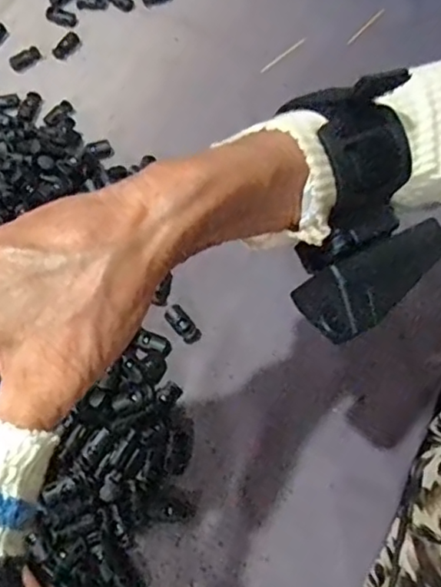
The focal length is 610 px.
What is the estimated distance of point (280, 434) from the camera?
1.394 ft

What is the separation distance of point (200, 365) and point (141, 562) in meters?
0.13

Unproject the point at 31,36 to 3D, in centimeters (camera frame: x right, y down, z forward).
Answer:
(-17.3, -23.5, 53.5)

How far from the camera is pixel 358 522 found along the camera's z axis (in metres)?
0.41

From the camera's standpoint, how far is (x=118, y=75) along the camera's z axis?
530 mm

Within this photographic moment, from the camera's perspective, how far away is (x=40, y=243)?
0.18 m

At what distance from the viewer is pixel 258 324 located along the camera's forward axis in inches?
17.80

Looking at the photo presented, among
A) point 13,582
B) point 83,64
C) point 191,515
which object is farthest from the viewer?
point 83,64

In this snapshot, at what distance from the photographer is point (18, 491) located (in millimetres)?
171

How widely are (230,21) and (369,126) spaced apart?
387 millimetres

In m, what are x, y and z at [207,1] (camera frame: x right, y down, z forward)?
(-0.013, -0.281, 0.571)

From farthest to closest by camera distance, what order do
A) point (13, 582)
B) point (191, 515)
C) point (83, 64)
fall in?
point (83, 64) > point (191, 515) > point (13, 582)

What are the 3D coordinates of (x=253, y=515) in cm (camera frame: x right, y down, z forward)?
(2.0, 14.0, 40.5)

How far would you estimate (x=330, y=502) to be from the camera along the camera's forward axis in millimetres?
410

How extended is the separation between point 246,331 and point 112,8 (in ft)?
1.11

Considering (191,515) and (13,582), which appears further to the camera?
(191,515)

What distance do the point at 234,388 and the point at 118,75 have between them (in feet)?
0.96

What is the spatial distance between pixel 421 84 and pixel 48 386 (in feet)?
0.63

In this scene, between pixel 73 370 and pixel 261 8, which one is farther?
pixel 261 8

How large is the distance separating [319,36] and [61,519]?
47.7 centimetres

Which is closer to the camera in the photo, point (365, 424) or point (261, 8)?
point (365, 424)

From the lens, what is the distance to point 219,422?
42.4 cm

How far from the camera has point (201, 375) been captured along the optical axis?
436 mm
